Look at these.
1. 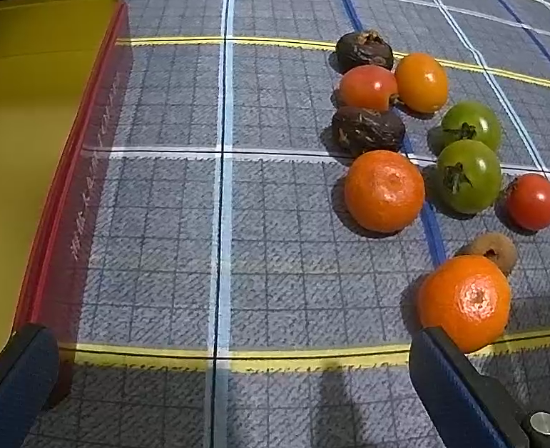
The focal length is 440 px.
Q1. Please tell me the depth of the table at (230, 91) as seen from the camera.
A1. roughly 25.6 cm

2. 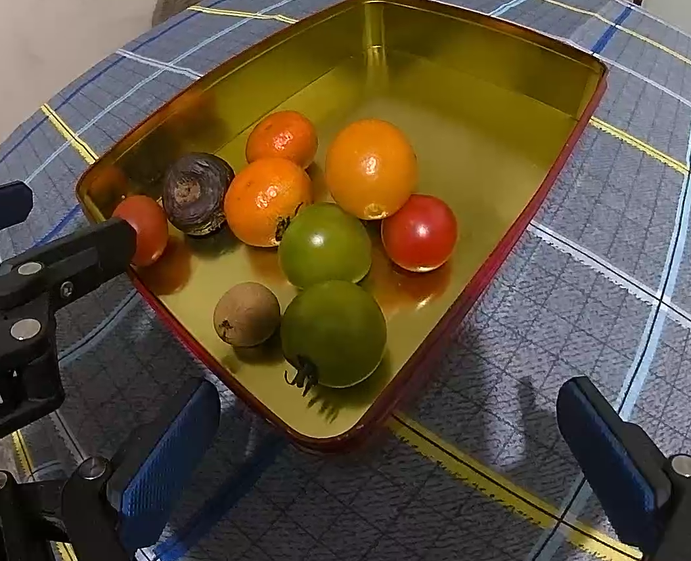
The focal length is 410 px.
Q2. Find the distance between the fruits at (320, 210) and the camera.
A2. roughly 14.7 cm

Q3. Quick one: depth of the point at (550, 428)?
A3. roughly 12.9 cm

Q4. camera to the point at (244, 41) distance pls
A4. roughly 31.0 cm

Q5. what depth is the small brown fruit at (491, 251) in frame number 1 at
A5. roughly 18.2 cm

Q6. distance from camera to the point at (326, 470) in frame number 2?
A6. roughly 13.4 cm

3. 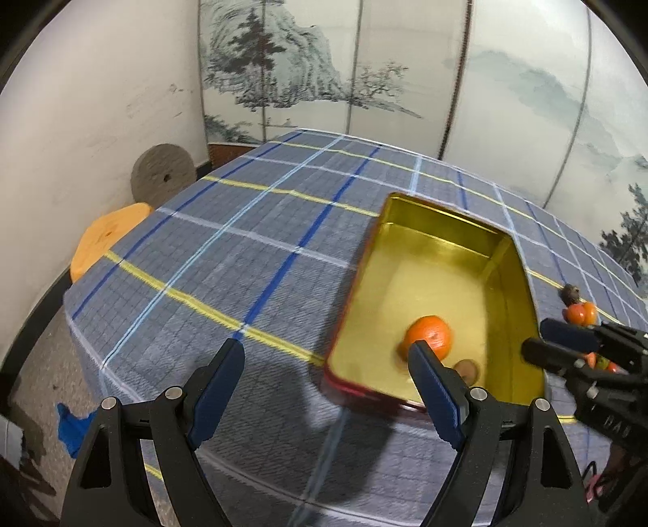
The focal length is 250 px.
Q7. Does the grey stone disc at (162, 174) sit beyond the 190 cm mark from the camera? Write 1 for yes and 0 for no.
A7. 0

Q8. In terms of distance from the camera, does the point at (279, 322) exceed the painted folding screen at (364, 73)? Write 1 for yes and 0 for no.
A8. 0

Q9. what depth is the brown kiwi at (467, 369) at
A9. roughly 17.5 cm

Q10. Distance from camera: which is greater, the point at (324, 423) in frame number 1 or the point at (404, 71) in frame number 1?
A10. the point at (404, 71) in frame number 1

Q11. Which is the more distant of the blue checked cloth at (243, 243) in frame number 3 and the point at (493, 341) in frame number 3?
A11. the blue checked cloth at (243, 243) in frame number 3

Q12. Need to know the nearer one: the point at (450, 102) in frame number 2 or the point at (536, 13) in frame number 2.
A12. the point at (450, 102) in frame number 2

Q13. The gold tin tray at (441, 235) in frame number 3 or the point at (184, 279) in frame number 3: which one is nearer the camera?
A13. the point at (184, 279) in frame number 3

